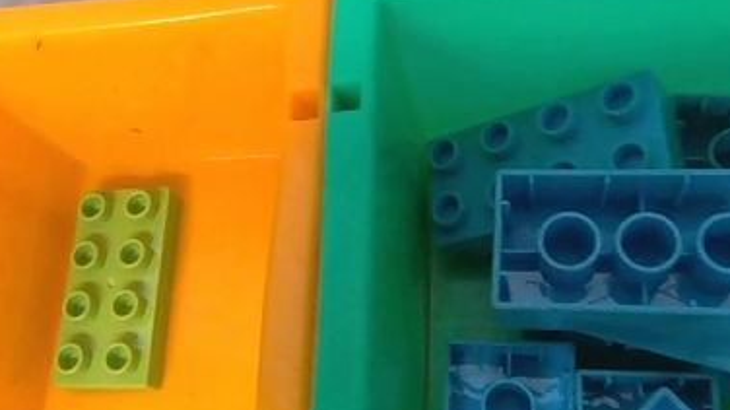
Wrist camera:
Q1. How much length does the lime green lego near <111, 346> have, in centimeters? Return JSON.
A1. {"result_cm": 6.3}

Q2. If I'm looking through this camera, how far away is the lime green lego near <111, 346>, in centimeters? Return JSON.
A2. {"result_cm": 22.8}

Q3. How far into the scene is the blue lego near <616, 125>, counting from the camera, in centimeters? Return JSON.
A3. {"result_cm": 18.5}

